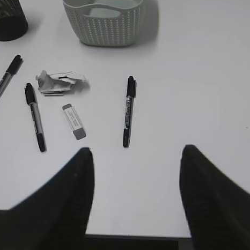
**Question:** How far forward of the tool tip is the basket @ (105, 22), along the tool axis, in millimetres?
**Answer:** Looks like 386 millimetres.

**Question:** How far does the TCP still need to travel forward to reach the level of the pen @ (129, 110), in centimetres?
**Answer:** Something like 27.5 centimetres.

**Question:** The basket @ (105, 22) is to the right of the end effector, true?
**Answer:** nope

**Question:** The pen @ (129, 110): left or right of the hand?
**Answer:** It's left for the pen @ (129, 110).

